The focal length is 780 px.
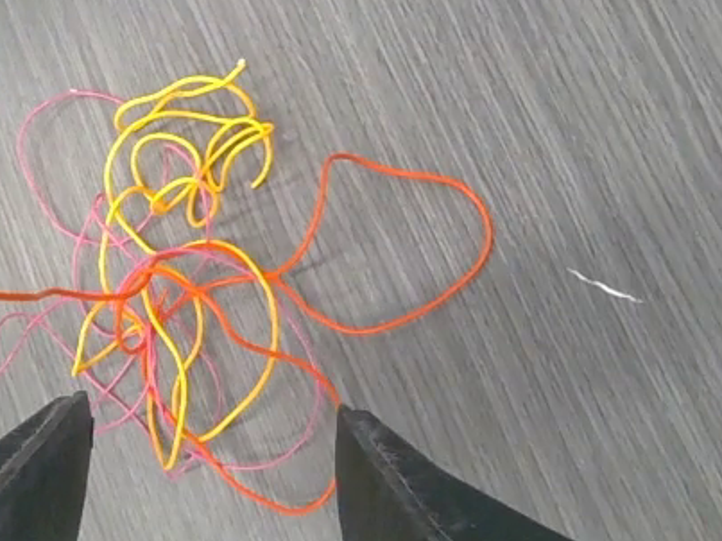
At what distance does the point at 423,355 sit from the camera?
11.38 inches

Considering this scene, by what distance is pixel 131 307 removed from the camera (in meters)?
0.303

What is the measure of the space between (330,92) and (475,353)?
0.371ft

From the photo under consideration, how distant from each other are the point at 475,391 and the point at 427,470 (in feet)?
0.595

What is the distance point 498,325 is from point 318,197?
8.2 cm

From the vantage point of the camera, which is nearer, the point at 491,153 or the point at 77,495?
the point at 77,495

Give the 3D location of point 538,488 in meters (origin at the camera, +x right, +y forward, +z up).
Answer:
(0.061, 0.279, -0.076)

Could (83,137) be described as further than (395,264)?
Yes

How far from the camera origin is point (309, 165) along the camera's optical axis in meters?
0.303

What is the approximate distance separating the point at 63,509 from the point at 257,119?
212mm

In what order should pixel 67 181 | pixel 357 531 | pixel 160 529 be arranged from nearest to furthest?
pixel 357 531
pixel 160 529
pixel 67 181

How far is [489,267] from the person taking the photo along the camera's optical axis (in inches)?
11.46

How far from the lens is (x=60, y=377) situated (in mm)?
303

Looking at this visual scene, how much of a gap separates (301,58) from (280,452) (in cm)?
15.3

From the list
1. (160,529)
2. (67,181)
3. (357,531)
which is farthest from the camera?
(67,181)

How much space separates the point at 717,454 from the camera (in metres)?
0.275

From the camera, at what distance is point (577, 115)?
295 mm

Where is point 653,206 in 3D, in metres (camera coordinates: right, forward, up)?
(0.098, 0.288, 0.021)

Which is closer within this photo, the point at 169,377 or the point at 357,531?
the point at 357,531

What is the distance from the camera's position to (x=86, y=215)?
31.1cm

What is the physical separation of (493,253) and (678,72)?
86mm

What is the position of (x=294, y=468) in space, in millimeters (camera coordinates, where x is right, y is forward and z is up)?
(-25, 288, -75)

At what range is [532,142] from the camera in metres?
0.296
